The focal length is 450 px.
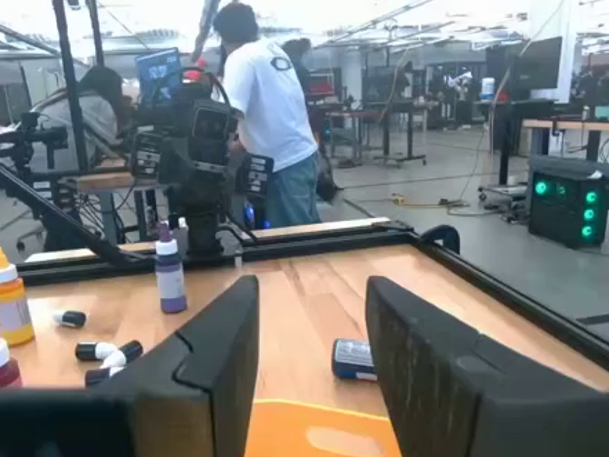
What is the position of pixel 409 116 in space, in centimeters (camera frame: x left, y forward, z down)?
(-121.1, 528.1, -130.3)

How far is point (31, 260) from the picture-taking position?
787mm

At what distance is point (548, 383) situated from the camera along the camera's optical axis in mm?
62

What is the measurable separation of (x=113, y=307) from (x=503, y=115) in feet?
12.42

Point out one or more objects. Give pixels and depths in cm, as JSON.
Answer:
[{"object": "table", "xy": [298, 285], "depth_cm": 65.6}]

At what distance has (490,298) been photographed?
1.924 feet

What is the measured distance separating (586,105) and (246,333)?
12.046 feet

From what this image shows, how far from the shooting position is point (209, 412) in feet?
0.18

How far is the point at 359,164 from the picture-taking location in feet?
17.75

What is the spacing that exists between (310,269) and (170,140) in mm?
297

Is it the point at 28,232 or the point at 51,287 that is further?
the point at 28,232

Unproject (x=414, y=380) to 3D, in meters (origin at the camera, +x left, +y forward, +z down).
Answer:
(-0.020, 0.084, 0.028)

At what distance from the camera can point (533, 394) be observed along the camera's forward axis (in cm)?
5.9

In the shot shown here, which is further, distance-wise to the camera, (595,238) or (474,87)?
(474,87)

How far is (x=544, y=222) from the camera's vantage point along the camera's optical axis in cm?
338.2

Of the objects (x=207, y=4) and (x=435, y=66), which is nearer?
(x=207, y=4)

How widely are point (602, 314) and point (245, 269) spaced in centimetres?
220.8

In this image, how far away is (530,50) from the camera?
356.7 centimetres
